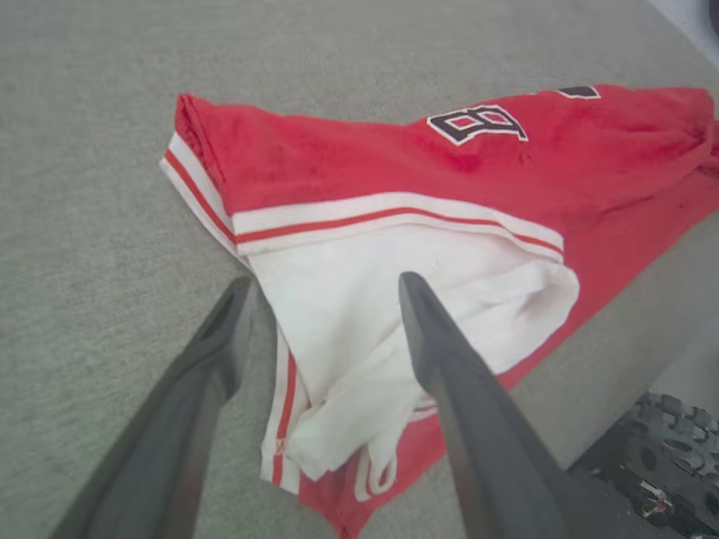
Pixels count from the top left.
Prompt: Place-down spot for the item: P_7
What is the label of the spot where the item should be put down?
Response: P_7

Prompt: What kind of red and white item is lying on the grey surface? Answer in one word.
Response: Clothing

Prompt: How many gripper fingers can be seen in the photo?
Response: Two fingers.

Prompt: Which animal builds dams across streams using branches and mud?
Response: The beaver.

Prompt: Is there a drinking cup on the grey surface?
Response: No, there isn't.

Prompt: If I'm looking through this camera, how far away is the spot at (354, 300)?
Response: About 16.3 cm.

